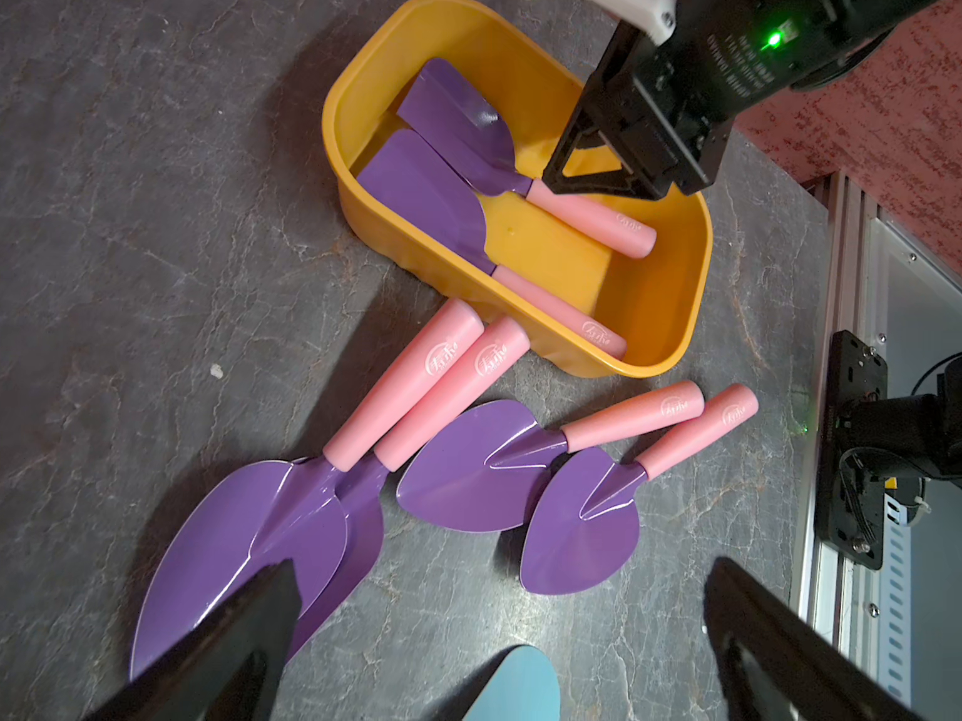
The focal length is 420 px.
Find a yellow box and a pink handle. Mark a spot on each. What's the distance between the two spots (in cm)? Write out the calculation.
Yellow box: pixel (641, 297), depth ≈ 31.6 cm
Pink handle: pixel (454, 328), depth ≈ 22.1 cm
Gap across the image ≈ 13.3 cm
Depth gap = 31.6 − 22.1 = 9.5 cm
Straight-line distance = √(gap across the image² + depth gap²) = √(13.3² + 9.5²) = 16.3 cm
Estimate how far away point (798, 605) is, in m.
0.33
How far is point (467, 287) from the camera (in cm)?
23.6
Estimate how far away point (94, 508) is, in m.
0.19
